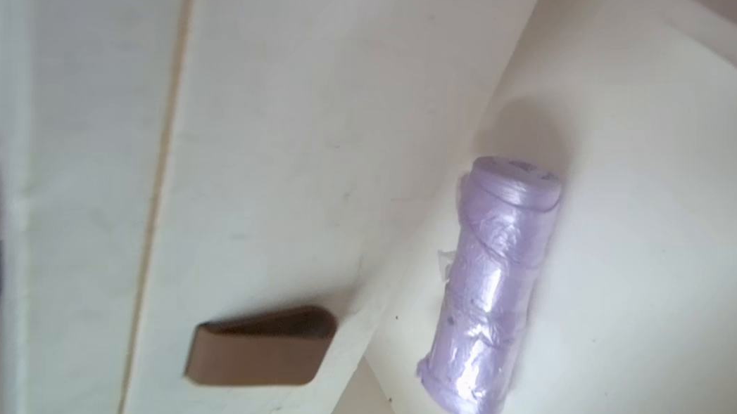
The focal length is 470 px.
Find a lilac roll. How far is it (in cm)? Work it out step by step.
Location: (510, 194)
Opposite edges: (448, 281), (529, 300)
Span in the image = sqrt((529 - 448)^2 + (300 - 281)^2) = 83 px
Real span ≈ 3.3 cm
Distance from the camera = focal length * real span / span in the image = 470 * 3.3 / 83 = 18.7 cm
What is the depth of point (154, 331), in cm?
11.4
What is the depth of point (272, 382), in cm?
14.5
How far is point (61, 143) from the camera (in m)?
0.08
